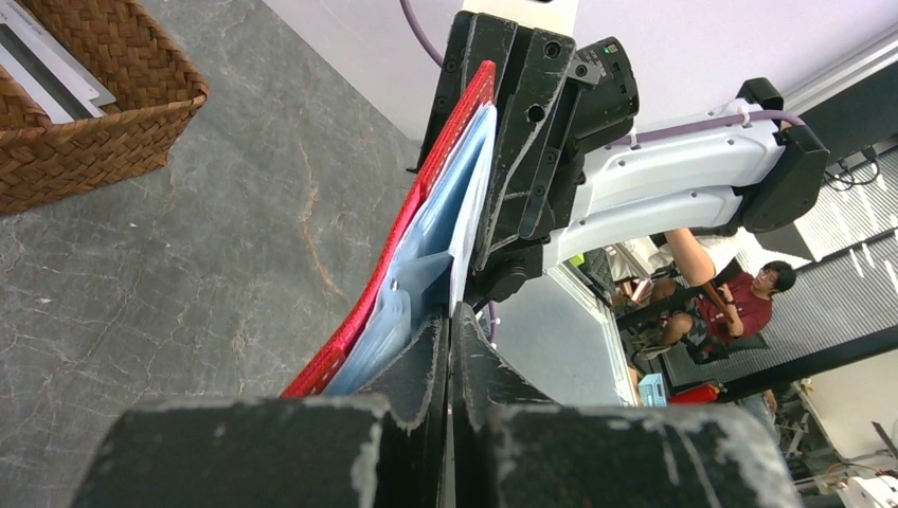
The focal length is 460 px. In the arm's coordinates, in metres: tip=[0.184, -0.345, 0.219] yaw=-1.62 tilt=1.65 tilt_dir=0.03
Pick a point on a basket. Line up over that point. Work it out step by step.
Basket: pixel (64, 159)
Where the gripper would land: (183, 484)
Error right in the image ~ -0.136 m
Error up in the image ~ 0.112 m
Image right, in the arm's axes = (cos(yaw), sin(yaw)) = (cos(-1.62), sin(-1.62)) = (-0.049, -0.999)
Image up, in the arm's axes = (-sin(yaw), cos(yaw)) = (0.999, -0.049)
Move = error right * image right + error up * image up = -0.136 * (-0.049, -0.999) + 0.112 * (0.999, -0.049) = (0.119, 0.130) m
New position = tip + move = (0.184, -0.345) + (0.119, 0.130) = (0.303, -0.215) m
Distance to move = sqrt(0.119**2 + 0.130**2) = 0.176 m
Lined up before the move (within 0.02 m)? 0.176 >= 0.02, so no
